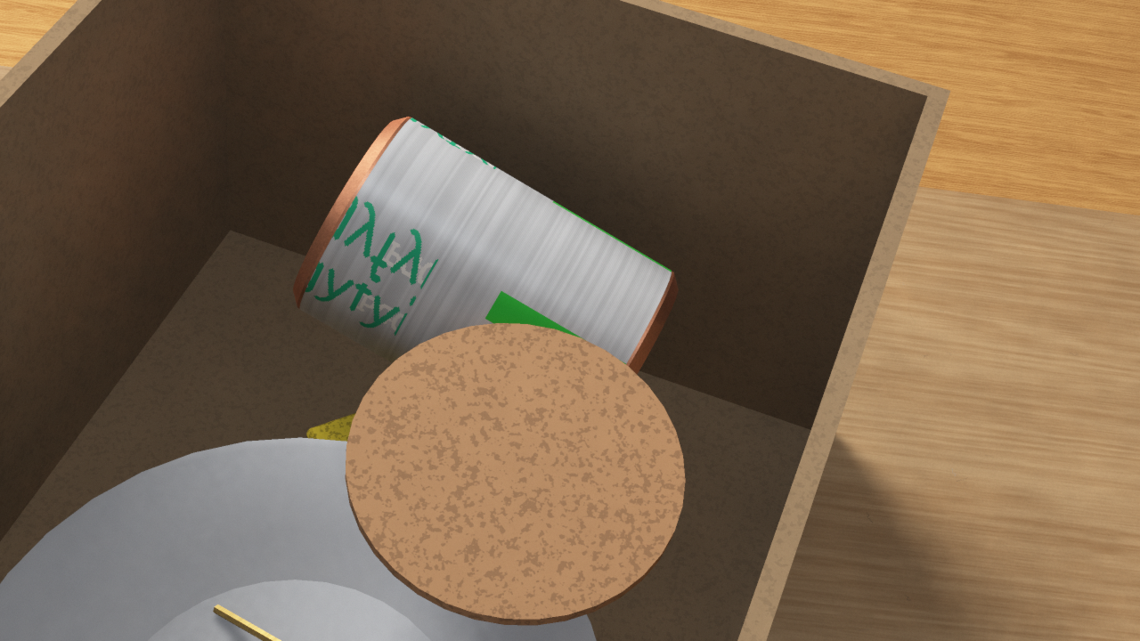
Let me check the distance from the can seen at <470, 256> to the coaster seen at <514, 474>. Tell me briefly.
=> Looks like 7.5 cm.
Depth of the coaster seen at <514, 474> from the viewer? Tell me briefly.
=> 53.2 cm or so.
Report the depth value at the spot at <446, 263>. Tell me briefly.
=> That's 56.5 cm.
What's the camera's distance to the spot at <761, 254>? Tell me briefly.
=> About 63.8 cm.
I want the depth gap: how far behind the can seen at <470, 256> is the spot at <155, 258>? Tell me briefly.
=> Close to 9.7 cm.
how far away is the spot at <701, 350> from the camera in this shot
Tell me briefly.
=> Estimated at 68.1 cm.
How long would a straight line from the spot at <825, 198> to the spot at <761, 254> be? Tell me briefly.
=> Just about 3.7 cm.
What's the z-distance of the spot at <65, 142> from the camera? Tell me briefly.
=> Somewhere near 56.2 cm.
